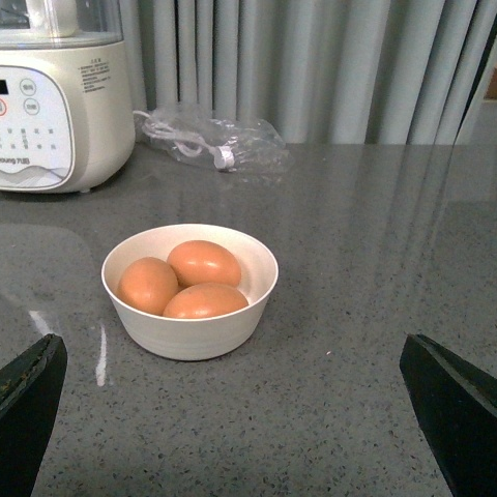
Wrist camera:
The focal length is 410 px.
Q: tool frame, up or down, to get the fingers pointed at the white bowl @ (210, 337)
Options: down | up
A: down
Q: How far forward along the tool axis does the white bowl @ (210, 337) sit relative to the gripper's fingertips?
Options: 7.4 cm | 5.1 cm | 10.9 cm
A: 10.9 cm
